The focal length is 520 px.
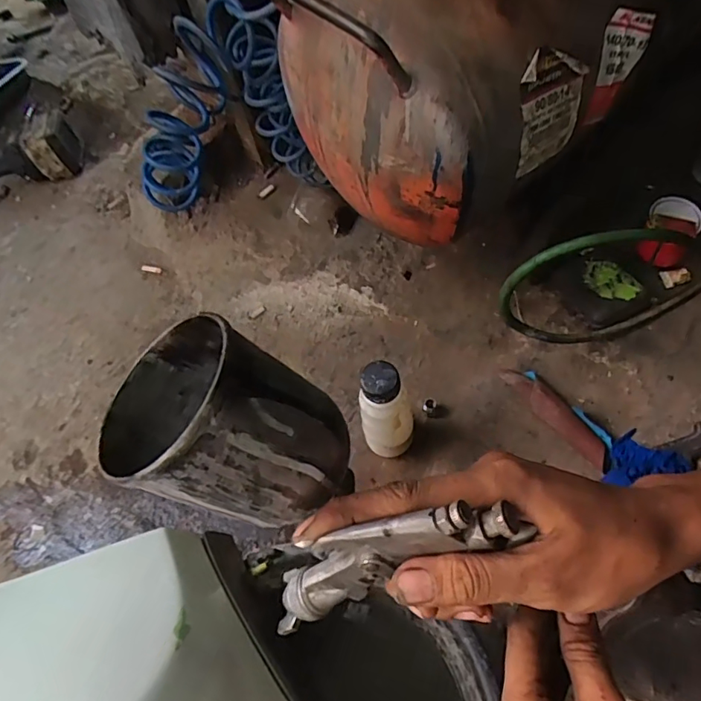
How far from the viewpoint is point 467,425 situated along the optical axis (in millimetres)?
689

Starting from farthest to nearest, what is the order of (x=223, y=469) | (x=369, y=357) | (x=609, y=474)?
1. (x=369, y=357)
2. (x=609, y=474)
3. (x=223, y=469)

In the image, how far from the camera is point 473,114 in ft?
1.533

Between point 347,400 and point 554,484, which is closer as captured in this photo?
point 554,484

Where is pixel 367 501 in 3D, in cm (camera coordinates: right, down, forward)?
(0.9, 6.7, 22.9)

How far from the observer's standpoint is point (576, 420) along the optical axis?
0.640 meters

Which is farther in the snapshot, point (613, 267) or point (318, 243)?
point (318, 243)

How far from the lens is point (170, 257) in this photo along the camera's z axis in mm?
917

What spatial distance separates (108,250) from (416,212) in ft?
2.126

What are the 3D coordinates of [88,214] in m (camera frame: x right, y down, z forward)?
(-0.474, -0.247, 1.045)

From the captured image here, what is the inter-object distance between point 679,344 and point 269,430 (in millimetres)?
662

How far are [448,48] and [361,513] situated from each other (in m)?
0.402

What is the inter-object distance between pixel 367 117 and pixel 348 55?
5.1cm

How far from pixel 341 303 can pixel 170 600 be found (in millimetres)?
537

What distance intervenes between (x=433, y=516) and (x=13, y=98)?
58.17 inches

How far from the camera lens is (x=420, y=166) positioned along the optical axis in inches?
19.67

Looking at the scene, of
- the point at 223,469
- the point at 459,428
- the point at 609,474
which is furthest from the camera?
the point at 459,428

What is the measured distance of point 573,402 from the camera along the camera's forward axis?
26.93 inches

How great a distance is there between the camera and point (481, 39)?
464 mm

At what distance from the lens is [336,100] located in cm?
50.9

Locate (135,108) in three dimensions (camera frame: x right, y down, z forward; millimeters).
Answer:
(-434, -500, 1172)

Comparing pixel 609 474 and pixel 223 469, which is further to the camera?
pixel 609 474

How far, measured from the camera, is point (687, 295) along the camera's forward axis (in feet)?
2.253
